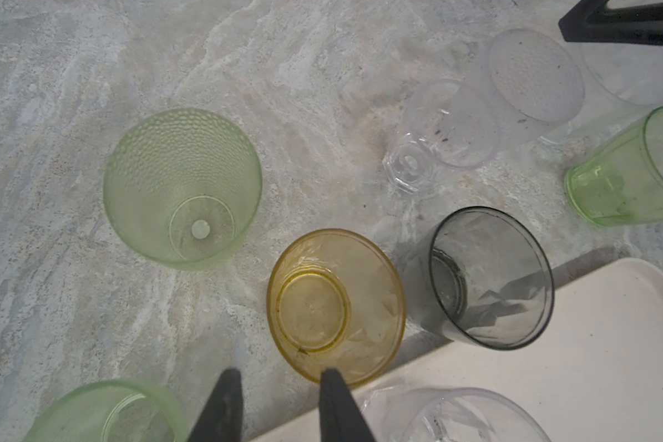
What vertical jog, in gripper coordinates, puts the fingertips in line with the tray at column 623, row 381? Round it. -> 6 inches down
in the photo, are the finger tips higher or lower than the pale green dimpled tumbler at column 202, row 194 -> lower
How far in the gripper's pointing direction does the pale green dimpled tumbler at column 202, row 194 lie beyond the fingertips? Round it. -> 7 inches
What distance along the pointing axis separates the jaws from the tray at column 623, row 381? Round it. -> 5 inches
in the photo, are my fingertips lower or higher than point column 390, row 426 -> higher
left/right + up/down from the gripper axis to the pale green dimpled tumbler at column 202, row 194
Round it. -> 2 inches to the left / 2 inches down
